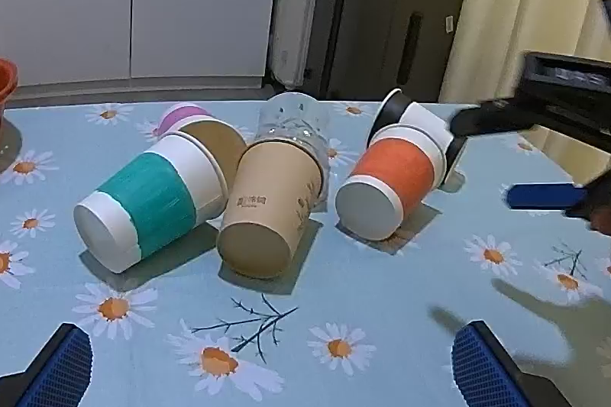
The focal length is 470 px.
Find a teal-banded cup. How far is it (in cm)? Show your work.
Location: (172, 186)
Edges: (90, 252), (215, 157)
Span in pixels = sqrt((215 - 90)^2 + (252 - 157)^2) = 157 px
Real span: about 10.7 cm
Depth = focal length * real span / span in pixels = 470 * 10.7 / 157 = 32.0 cm
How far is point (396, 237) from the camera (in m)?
0.382
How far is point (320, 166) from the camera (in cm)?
36.0
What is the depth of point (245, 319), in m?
0.291
